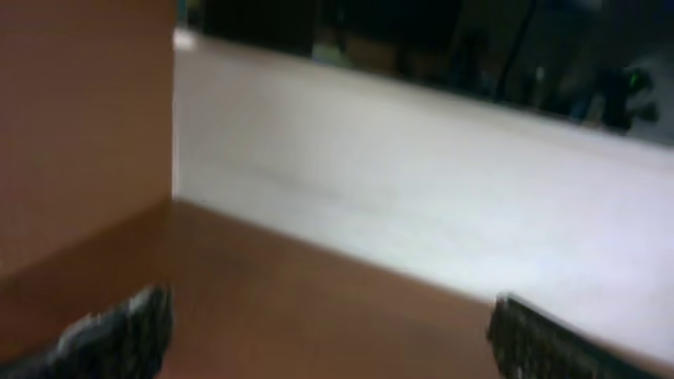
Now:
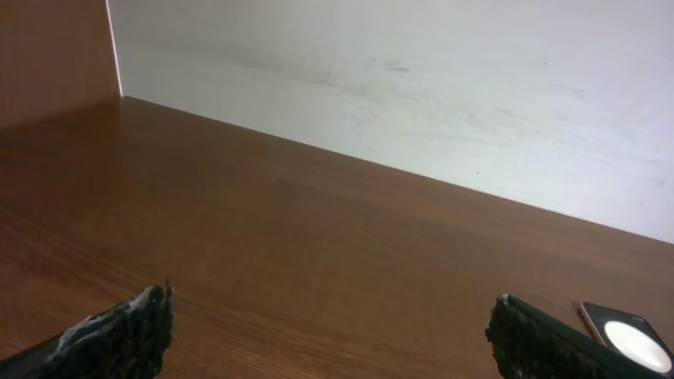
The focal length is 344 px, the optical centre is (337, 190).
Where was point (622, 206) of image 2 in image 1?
[576, 303]
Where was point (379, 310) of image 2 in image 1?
out of view
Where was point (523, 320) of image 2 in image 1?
on the gripper
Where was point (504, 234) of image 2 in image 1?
[474, 326]
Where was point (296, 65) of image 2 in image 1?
[316, 179]
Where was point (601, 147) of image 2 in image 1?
[554, 256]
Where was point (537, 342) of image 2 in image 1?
on the gripper
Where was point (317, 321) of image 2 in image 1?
out of view
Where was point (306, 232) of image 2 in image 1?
[319, 322]
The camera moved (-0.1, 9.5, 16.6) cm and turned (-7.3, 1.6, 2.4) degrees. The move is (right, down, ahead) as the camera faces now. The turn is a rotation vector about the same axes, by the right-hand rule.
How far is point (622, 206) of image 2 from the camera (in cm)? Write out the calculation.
In image 1: (576, 303)
Lens distortion: small
With the camera's turn undone = (576, 303) rotated by (7.3, -1.6, -2.4) degrees = (558, 245)
Disparity in x = 558 - 622 = -64 px
Pixels from centre = 558 - 337 = 221 px
Depth = (focal length · move right - pixels from centre · move ahead) / disparity = (344 · (-0.1) - 221 · 16.6) / (-64) = (-34.4 - 3668.6) / (-64) = -3703 / (-64) = 57.9 cm
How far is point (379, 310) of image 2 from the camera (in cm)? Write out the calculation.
In image 1: out of view, so can't triangulate
Depth ≈ 33.1 cm
